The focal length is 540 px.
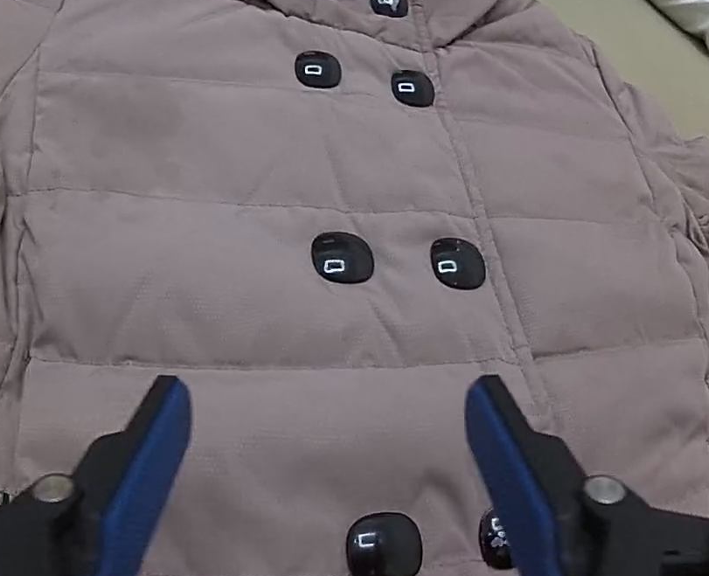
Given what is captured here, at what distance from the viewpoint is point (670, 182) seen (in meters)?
0.298

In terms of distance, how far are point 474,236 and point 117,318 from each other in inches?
5.87

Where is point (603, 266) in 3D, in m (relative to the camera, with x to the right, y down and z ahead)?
(0.120, -0.009, 0.240)

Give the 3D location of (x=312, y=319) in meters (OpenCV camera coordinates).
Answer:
(-0.015, 0.011, 0.188)

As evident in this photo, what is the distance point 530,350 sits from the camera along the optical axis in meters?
0.206

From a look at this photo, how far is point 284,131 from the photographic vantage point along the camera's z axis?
0.229 meters

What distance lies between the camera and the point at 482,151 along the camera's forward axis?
0.263m

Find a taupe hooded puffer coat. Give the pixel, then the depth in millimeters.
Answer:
[236, 180], 209 millimeters

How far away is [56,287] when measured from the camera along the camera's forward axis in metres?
0.163

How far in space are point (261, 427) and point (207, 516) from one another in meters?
0.033

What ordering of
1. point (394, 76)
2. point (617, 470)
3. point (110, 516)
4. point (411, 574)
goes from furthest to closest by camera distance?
point (394, 76) → point (617, 470) → point (411, 574) → point (110, 516)

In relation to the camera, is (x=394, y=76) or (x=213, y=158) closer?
(x=213, y=158)

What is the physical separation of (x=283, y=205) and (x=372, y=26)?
14.6 centimetres

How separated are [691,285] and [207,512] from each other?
0.257m

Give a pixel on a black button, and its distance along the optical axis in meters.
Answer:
(380, 547), 0.153 meters

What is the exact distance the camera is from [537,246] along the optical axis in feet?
0.775

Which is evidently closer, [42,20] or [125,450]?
[125,450]

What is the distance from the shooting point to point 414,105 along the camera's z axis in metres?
0.267

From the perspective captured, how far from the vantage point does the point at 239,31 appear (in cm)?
25.2
